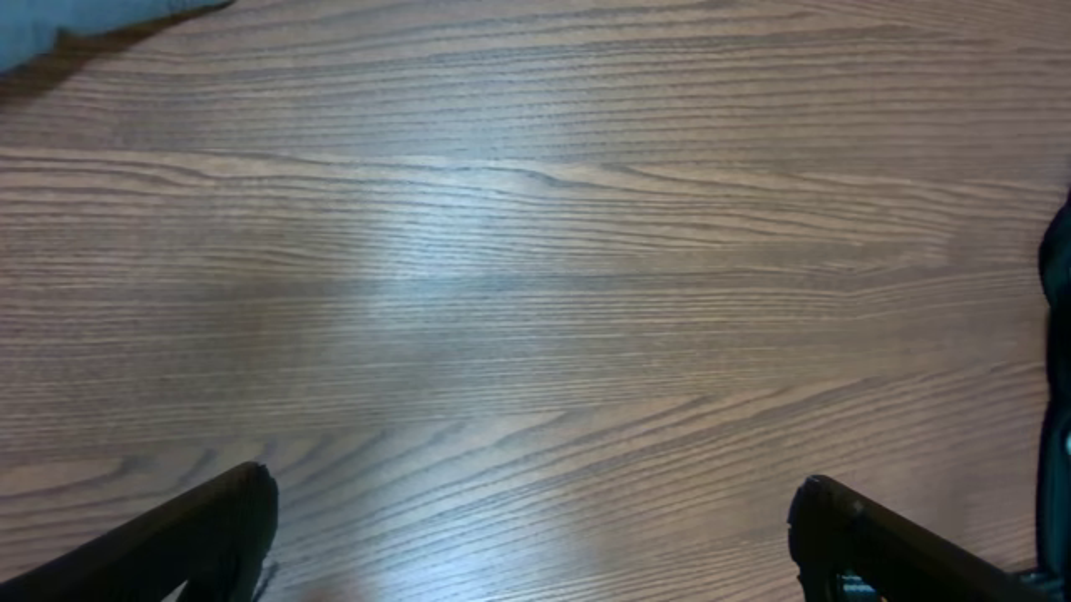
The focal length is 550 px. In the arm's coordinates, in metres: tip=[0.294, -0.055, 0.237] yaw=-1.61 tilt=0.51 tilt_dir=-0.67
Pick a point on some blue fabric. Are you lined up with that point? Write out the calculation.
Blue fabric: at (30, 27)
Going straight down, the gripper lands at: (409, 335)
Gap right in the picture ≈ -0.157 m
Gap up in the picture ≈ 0.139 m
Picture right, in the arm's axes = (cos(yaw), sin(yaw)) = (cos(-1.61), sin(-1.61)) = (-0.039, -0.999)
Picture up, in the arm's axes = (-sin(yaw), cos(yaw)) = (0.999, -0.039)
Move = gap right · picture right + gap up · picture up = -0.157 · (-0.039, -0.999) + 0.139 · (0.999, -0.039) = (0.145, 0.151) m
Goal = tip + move = (0.294, -0.055) + (0.145, 0.151) = (0.439, 0.096) m
Length of the move = √(0.145² + 0.151²) = 0.209 m
Lined up (within 0.02 m)? 0.209 ≥ 0.02, so no
